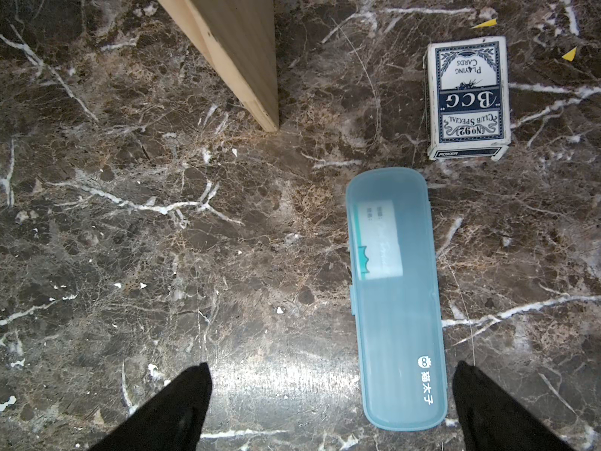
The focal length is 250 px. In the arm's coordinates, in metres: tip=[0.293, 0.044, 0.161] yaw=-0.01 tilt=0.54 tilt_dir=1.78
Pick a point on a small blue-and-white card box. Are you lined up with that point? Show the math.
Small blue-and-white card box: at (467, 97)
Where the gripper would land: (349, 297)
Gap right in the image ≈ 0.105 m
Gap up in the image ≈ 0.169 m
Image right, in the arm's axes = (cos(yaw), sin(yaw)) = (cos(-0.01), sin(-0.01)) = (1.000, -0.010)
Image up, in the arm's axes = (-sin(yaw), cos(yaw)) = (0.010, 1.000)
Move = gap right · image right + gap up · image up = 0.105 · (1.000, -0.010) + 0.169 · (0.010, 1.000) = (0.107, 0.168) m
Target = tip + move = (0.293, 0.044) + (0.107, 0.168) = (0.400, 0.212) m
Length of the move = √(0.107² + 0.168²) = 0.199 m
Lined up (within 0.02 m)? 0.199 ≥ 0.02, so no
